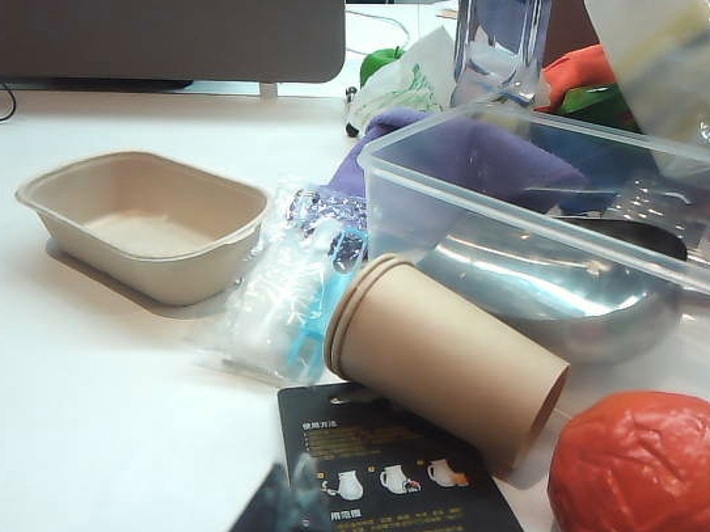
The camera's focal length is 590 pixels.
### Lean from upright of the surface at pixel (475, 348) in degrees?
66°

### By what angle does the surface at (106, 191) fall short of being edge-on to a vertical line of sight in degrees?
10°

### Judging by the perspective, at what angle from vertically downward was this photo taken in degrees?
57°

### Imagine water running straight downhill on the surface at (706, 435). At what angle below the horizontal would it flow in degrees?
10°

